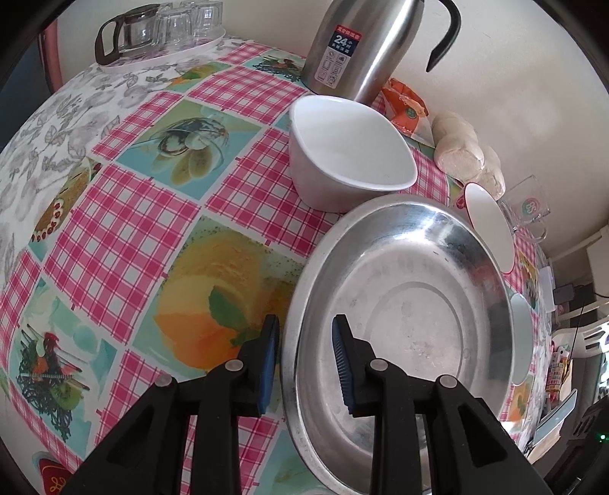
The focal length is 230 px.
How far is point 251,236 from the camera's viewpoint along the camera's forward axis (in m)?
0.179

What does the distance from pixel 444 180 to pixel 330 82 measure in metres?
0.220

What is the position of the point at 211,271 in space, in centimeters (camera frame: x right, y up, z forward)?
(-6.8, -0.7, 16.1)

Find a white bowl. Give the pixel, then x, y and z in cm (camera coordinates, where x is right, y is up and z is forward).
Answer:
(350, 152), at (5.1, 11.8, 22.9)

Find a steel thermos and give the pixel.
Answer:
(358, 46)

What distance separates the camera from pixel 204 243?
0.166 metres

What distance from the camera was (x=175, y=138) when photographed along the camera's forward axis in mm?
188

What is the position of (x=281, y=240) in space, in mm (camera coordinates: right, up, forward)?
(-17, 17, 186)

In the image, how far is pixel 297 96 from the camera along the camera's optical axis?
26.1cm

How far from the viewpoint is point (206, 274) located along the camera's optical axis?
0.160 meters

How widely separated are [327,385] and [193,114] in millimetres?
289

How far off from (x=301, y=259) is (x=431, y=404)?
0.465 ft

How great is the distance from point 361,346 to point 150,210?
0.598 feet

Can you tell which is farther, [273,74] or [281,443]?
[273,74]

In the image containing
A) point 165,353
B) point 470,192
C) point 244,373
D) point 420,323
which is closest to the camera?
point 244,373

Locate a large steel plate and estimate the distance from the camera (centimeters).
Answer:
(403, 315), 16.3 centimeters

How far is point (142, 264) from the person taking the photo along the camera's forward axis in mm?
146

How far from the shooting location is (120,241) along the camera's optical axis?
144mm

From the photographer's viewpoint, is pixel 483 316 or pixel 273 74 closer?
pixel 483 316

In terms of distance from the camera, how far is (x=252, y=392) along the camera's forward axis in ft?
0.224
